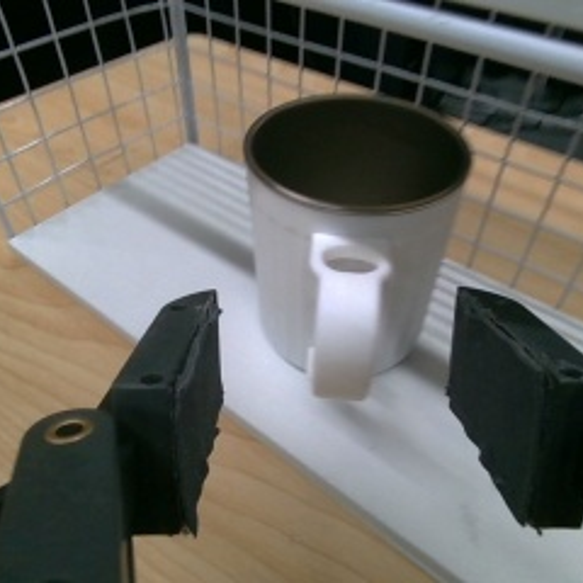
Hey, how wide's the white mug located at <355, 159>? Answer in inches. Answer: 2.8 inches
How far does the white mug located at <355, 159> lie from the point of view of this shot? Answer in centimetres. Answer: 25.3 centimetres
